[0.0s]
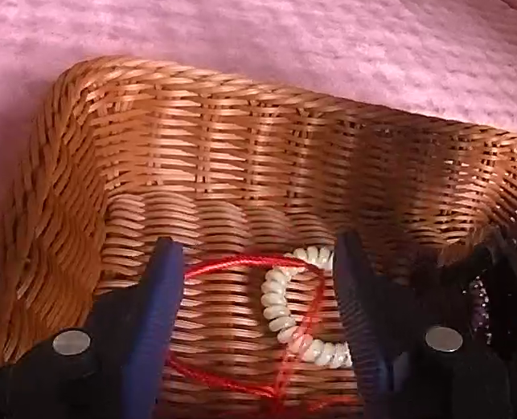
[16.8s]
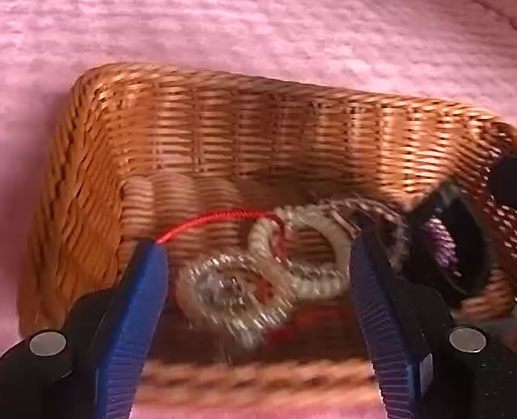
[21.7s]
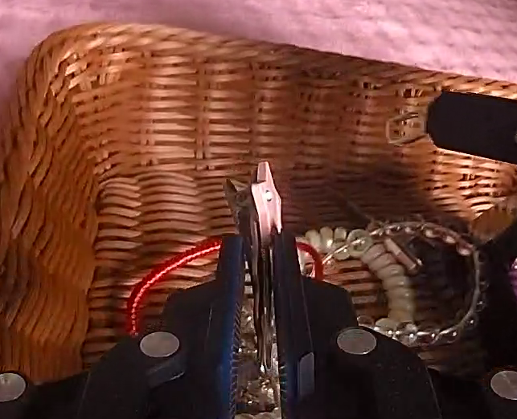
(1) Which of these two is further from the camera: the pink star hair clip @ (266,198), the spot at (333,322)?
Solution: The pink star hair clip @ (266,198)
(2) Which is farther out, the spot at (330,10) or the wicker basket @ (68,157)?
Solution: The spot at (330,10)
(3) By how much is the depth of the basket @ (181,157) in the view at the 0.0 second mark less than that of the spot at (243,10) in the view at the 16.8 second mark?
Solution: 25.9 cm
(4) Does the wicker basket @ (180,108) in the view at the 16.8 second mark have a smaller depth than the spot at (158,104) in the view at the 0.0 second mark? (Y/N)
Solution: N
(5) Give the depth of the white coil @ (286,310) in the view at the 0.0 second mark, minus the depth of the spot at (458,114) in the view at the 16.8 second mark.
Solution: -11.9 cm
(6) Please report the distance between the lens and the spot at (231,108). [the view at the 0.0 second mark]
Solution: 23.1 cm
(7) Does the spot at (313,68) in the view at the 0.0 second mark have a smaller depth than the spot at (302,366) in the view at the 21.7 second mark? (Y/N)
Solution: N
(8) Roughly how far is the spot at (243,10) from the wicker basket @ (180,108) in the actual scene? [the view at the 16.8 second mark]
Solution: 27.2 cm
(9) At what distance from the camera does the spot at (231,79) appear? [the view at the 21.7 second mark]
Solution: 20.2 cm
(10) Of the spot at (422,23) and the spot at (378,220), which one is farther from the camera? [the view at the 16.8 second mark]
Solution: The spot at (422,23)
